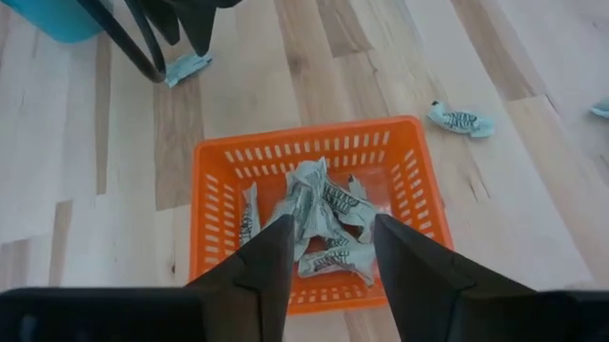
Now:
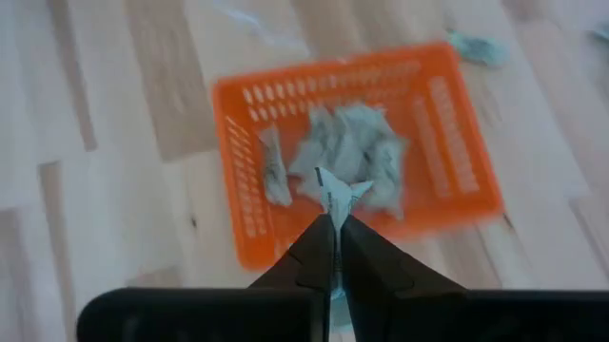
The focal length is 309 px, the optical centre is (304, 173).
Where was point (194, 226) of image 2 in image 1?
[173, 272]
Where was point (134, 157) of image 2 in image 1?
[134, 203]
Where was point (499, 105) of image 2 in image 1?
[485, 176]
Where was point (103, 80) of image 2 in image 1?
[123, 136]
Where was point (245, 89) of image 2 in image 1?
[226, 151]
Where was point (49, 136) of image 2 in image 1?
[72, 180]
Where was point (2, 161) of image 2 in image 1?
[31, 199]
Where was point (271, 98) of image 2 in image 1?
[252, 159]
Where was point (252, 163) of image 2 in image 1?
[231, 217]
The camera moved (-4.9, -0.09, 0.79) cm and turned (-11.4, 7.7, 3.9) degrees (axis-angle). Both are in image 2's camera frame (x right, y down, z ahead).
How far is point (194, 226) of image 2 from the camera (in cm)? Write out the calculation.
Same point in image 1: (173, 272)
Lens distortion: small
With the camera's turn undone = (173, 272) rotated by (11.4, -7.7, -3.9) degrees = (134, 222)
Disparity in x = 134 - 194 = -60 px
Pixels from centre = 134 - 304 = -170 px
Depth = (focal length * move right - pixels from centre * move ahead) / disparity = (309 * (-4.9) - (-170) * 0.79) / (-60) = (-1514.1 - (-134.3)) / (-60) = -1379.8 / (-60) = 23.0 cm
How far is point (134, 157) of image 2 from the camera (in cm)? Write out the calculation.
Same point in image 1: (134, 203)
Lens distortion: small
With the camera's turn undone = (134, 203) rotated by (11.4, -7.7, -3.9) degrees = (76, 155)
Disparity in x = 76 - 134 = -58 px
Pixels from centre = 76 - 304 = -228 px
Depth = (focal length * move right - pixels from centre * move ahead) / disparity = (309 * (-4.9) - (-228) * 0.79) / (-58) = (-1514.1 - (-180.12)) / (-58) = -1333.98 / (-58) = 23.0 cm
